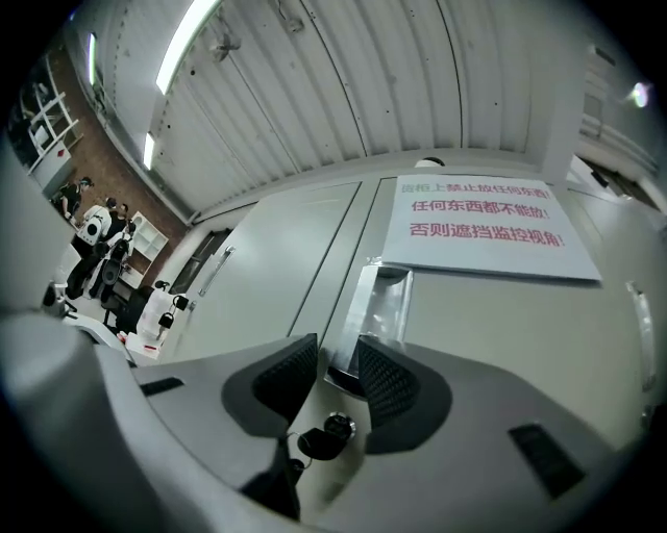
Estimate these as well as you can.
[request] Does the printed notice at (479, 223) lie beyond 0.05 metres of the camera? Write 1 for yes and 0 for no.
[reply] 1
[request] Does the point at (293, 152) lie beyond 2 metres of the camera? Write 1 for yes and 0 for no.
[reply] 0
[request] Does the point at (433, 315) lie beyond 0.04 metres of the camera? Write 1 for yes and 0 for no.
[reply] 1
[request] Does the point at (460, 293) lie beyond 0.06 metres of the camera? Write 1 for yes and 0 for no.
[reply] 1
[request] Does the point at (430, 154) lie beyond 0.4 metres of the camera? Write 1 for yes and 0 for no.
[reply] 1
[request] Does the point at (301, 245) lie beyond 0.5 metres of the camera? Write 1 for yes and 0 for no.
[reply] 0
